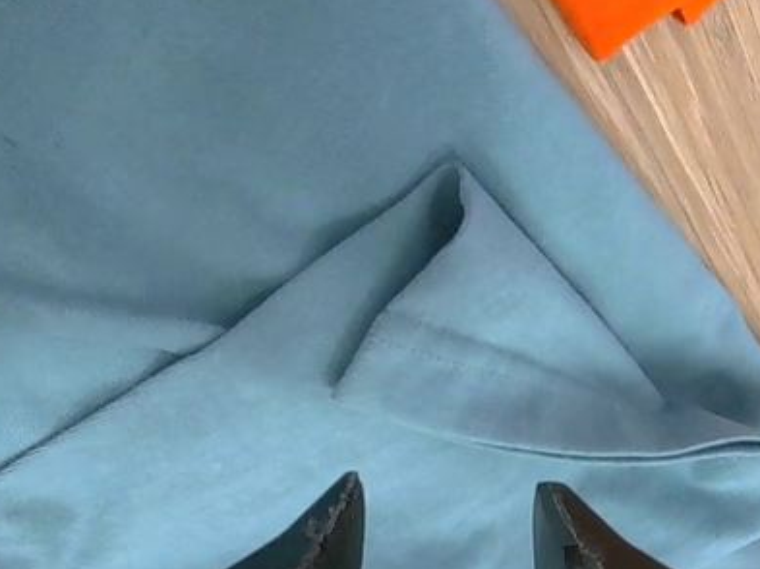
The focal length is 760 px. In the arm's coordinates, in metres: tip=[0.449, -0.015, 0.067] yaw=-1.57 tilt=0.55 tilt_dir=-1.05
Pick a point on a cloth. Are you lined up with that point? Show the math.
Cloth: at (238, 219)
Where the gripper would land: (370, 386)
Error right in the picture ≈ -0.023 m
Error up in the picture ≈ 0.043 m
Picture right, in the arm's axes = (cos(yaw), sin(yaw)) = (cos(-1.57), sin(-1.57)) = (0.001, -1.000)
Picture up, in the arm's axes = (-sin(yaw), cos(yaw)) = (1.000, 0.001)
Move = error right × picture right + error up × picture up = -0.023 × (0.001, -1.000) + 0.043 × (1.000, 0.001) = (0.043, 0.023) m
New position = tip + move = (0.449, -0.015) + (0.043, 0.023) = (0.492, 0.008) m
Distance to move = √(0.043² + 0.023²) = 0.049 m
Lined up (within 0.02 m)? 0.049 ≥ 0.02, so no
